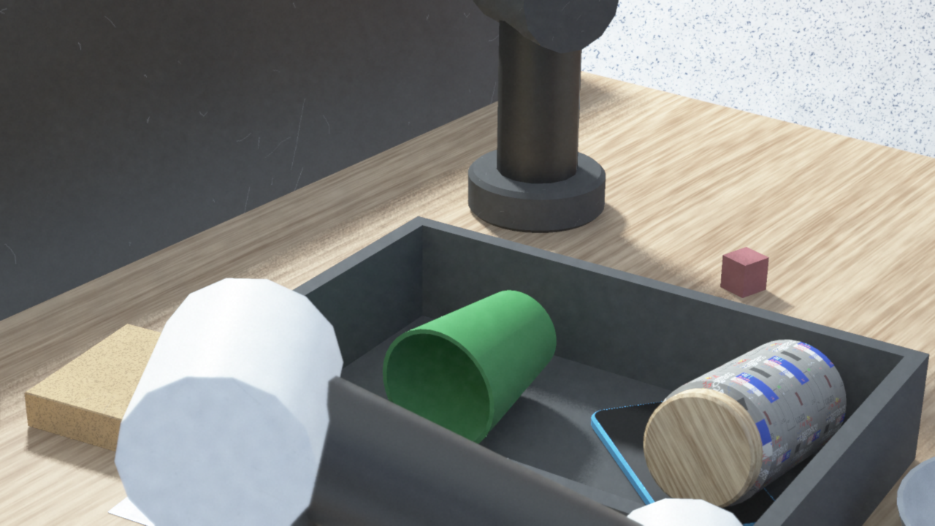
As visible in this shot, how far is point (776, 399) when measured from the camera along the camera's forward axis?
1001 millimetres

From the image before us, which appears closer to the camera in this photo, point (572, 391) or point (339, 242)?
point (572, 391)

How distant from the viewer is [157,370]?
19.01 inches

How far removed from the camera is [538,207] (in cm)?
141.1

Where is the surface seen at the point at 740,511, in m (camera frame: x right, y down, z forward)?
(0.161, 0.146, 1.035)

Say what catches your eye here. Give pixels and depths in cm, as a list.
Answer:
- jar [744,424]: 96.4 cm
- block [744,272]: 131.1 cm

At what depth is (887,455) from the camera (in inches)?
41.49

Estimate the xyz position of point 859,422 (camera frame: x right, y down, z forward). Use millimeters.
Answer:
(224, 91, 1003)

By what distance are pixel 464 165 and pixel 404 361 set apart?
1.509 feet

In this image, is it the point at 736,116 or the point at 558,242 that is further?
the point at 736,116

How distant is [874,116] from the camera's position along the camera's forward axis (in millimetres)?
3519

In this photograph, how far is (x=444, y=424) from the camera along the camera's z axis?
1.13 meters

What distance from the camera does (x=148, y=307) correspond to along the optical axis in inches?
51.05

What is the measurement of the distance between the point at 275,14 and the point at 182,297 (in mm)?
347

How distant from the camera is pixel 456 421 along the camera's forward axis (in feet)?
3.71

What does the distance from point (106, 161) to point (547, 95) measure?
365 mm

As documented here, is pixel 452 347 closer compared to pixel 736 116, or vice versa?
pixel 452 347

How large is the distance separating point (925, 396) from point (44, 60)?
2.307 ft
